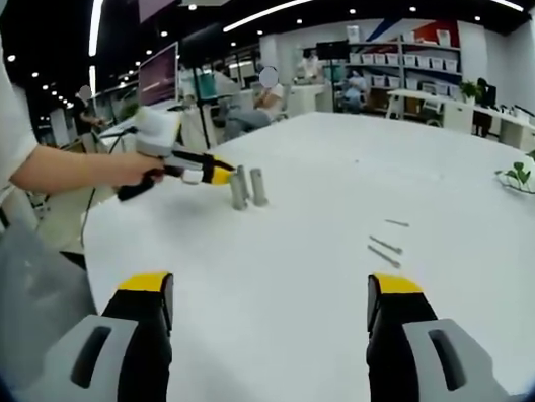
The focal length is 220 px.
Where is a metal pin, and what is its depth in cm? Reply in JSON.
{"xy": [260, 200], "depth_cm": 37.5}
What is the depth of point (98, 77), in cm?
375.8
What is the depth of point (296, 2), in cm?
330.7
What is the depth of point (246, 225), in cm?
33.1
